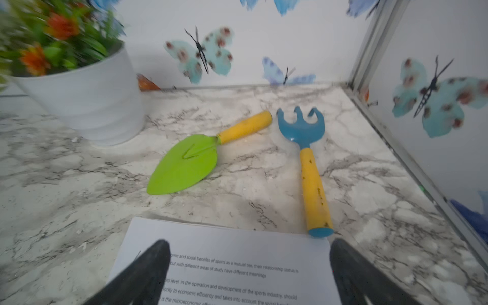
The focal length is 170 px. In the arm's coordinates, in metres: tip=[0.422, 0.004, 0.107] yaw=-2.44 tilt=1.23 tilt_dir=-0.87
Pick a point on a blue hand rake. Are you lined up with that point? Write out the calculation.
Blue hand rake: at (309, 163)
Where the gripper would land, going straight down: (247, 281)
Offset right in the image ≈ 0.077 m
Offset up in the image ≈ 0.107 m
Image right, in the arm's axes = (cos(yaw), sin(yaw)) = (cos(-2.44), sin(-2.44)) = (-0.764, -0.645)
Image up, in the arm's axes = (-sin(yaw), cos(yaw)) = (0.645, -0.764)
Move = offset right × image right + offset up × image up = 0.077 × (-0.764, -0.645) + 0.107 × (0.645, -0.764) = (0.010, -0.131) m
New position = tip + move = (0.422, 0.004) + (0.010, -0.131) = (0.432, -0.127) m
Distance to move = √(0.010² + (-0.131)²) = 0.131 m
Lined up (within 0.02 m)? 0.131 ≥ 0.02, so no
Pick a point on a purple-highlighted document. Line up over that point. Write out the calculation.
Purple-highlighted document: at (224, 263)
Where the gripper would land, going straight down: (247, 281)
Offset right in the image ≈ -0.022 m
Offset up in the image ≈ 0.012 m
Image right, in the arm's axes = (cos(yaw), sin(yaw)) = (cos(-2.44), sin(-2.44)) = (-0.764, -0.645)
Image up, in the arm's axes = (-sin(yaw), cos(yaw)) = (0.645, -0.764)
Move = offset right × image right + offset up × image up = -0.022 × (-0.764, -0.645) + 0.012 × (0.645, -0.764) = (0.025, 0.005) m
New position = tip + move = (0.422, 0.004) + (0.025, 0.005) = (0.447, 0.009) m
Distance to move = √(0.025² + 0.005²) = 0.025 m
Lined up already (within 0.02 m)? 0.025 ≥ 0.02, so no
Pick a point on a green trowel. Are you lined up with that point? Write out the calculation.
Green trowel: at (185, 163)
Where the gripper would land, going straight down: (247, 281)
Offset right in the image ≈ -0.079 m
Offset up in the image ≈ 0.111 m
Image right, in the arm's axes = (cos(yaw), sin(yaw)) = (cos(-2.44), sin(-2.44)) = (-0.764, -0.645)
Image up, in the arm's axes = (-sin(yaw), cos(yaw)) = (0.645, -0.764)
Move = offset right × image right + offset up × image up = -0.079 × (-0.764, -0.645) + 0.111 × (0.645, -0.764) = (0.132, -0.034) m
New position = tip + move = (0.422, 0.004) + (0.132, -0.034) = (0.554, -0.030) m
Distance to move = √(0.132² + (-0.034)²) = 0.136 m
Lined up (within 0.02 m)? 0.136 ≥ 0.02, so no
